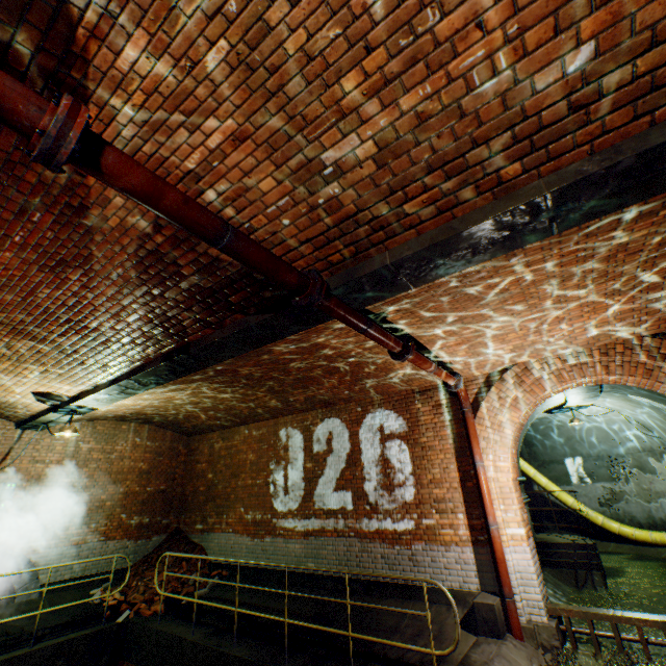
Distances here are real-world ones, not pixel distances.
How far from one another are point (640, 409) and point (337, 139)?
12741mm

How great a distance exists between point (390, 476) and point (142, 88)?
24.7 ft

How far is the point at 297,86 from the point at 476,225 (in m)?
1.61

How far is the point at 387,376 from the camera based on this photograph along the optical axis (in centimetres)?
732

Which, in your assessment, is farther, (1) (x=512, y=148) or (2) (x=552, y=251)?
(2) (x=552, y=251)

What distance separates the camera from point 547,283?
4387mm

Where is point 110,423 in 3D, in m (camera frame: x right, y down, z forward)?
(-6.98, 2.83, 10.46)

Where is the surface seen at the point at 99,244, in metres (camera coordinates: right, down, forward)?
(-2.28, -0.87, 3.25)

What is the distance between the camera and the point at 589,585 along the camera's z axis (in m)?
7.85

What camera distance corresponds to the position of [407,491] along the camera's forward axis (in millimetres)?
7086

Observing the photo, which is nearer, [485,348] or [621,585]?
[485,348]

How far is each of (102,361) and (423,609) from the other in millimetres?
7034

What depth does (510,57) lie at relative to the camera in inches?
74.1

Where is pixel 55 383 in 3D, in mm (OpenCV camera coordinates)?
(-5264, 958, 6320)

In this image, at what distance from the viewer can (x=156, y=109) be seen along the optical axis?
85.4 inches

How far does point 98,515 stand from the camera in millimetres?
9531

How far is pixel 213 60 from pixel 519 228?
243cm

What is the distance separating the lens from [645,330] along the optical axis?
5387mm

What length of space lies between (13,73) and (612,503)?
57.5ft

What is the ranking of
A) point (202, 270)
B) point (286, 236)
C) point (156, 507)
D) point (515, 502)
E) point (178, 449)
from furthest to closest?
point (178, 449), point (156, 507), point (515, 502), point (202, 270), point (286, 236)

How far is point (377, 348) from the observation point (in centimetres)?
616

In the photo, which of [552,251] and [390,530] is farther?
[390,530]

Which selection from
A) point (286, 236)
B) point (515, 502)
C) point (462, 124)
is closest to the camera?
point (462, 124)
